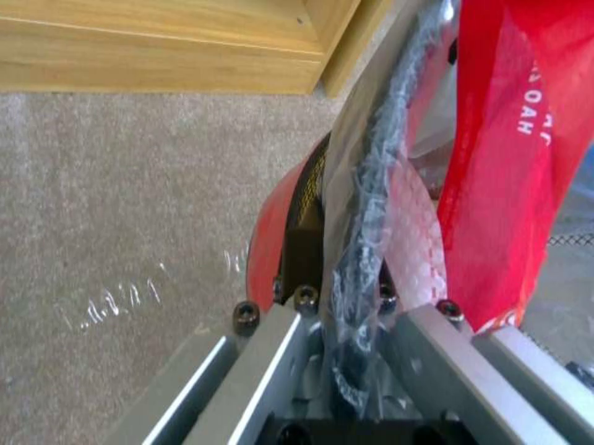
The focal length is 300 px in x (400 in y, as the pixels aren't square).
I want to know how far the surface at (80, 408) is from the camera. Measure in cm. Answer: 32.6 cm
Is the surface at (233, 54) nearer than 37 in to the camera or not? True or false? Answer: true
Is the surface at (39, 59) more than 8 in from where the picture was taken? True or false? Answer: true
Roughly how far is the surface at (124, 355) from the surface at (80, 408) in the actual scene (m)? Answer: 0.055 m
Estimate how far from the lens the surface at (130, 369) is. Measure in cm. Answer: 35.8 cm
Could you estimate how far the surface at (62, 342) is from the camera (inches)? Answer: 13.3 in
